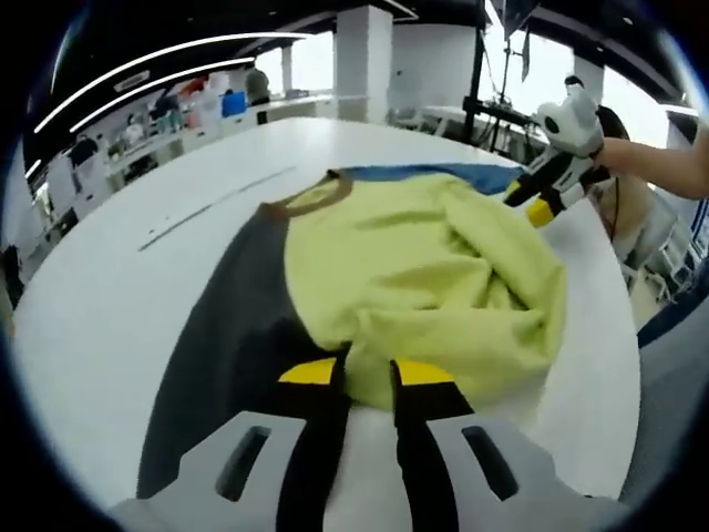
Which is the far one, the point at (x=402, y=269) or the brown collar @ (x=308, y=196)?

The brown collar @ (x=308, y=196), I'd say.

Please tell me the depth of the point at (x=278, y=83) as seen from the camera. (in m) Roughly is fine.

It's about 3.89 m away.

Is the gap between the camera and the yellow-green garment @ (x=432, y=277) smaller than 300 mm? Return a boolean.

True

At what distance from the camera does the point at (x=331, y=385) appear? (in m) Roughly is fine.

Approximately 0.08 m.

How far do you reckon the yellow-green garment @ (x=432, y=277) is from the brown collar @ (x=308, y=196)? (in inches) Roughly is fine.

Approximately 7 in.

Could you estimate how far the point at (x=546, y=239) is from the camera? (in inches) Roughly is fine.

That's 9 in.

